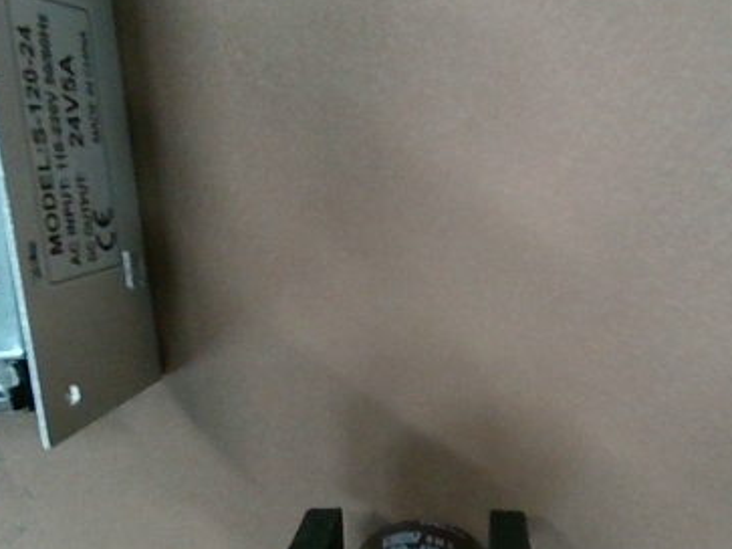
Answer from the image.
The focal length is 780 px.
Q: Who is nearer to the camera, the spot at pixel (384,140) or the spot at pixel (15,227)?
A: the spot at pixel (15,227)
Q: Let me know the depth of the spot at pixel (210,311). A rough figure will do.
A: 16 cm
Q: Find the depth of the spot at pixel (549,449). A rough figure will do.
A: 15 cm
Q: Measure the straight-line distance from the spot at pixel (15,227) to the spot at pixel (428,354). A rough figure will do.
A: 7 cm
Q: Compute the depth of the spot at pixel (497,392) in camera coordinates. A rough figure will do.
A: 15 cm
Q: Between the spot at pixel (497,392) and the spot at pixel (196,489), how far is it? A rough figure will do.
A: 7 cm
